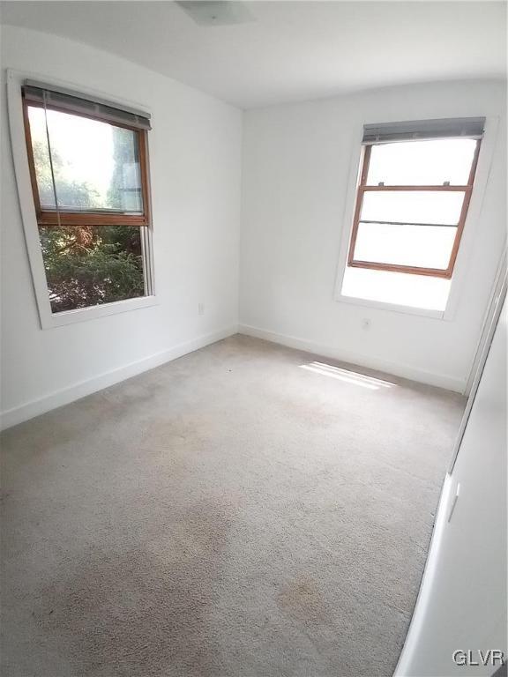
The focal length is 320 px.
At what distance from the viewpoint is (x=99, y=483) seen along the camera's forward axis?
176cm

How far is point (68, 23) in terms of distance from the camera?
178 centimetres

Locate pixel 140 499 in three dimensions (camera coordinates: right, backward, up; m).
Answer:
(-0.58, -1.67, -0.83)

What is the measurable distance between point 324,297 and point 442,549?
2.49 metres

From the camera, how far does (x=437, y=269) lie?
284cm

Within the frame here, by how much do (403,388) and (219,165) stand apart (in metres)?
2.77

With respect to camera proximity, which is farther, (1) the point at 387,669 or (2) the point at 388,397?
(2) the point at 388,397

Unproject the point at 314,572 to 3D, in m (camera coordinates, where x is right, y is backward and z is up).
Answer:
(0.25, -1.36, -0.98)

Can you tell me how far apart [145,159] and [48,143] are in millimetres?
711

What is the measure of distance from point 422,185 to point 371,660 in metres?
3.07

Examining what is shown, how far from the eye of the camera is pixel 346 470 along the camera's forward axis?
1929 mm

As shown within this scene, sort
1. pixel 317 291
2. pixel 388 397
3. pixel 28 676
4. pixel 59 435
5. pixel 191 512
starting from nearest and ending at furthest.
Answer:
pixel 28 676 → pixel 191 512 → pixel 59 435 → pixel 388 397 → pixel 317 291

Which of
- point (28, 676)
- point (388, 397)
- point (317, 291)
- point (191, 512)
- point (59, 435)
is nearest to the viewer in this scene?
point (28, 676)

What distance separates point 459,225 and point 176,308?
2.58 m

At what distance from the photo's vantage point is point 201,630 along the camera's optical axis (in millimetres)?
1151

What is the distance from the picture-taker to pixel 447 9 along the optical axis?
1.49m

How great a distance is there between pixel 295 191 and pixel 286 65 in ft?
3.71

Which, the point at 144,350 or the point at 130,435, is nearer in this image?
the point at 130,435

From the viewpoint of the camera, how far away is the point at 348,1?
147 cm

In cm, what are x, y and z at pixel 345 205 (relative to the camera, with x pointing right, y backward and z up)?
(85, -302, 124)

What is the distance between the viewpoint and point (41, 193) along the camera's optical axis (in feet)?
6.74

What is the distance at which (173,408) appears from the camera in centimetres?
246

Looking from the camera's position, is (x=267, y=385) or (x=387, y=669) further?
(x=267, y=385)
